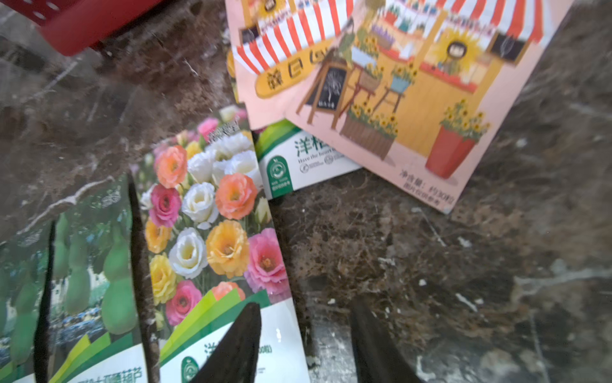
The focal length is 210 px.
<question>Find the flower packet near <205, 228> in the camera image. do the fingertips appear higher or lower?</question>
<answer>Lower.</answer>
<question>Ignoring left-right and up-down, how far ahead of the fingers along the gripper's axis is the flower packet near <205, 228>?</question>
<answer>6.7 centimetres.</answer>
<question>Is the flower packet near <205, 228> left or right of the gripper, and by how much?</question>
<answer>Left by 7.4 centimetres.</answer>
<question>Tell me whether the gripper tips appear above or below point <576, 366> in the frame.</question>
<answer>Above.</answer>
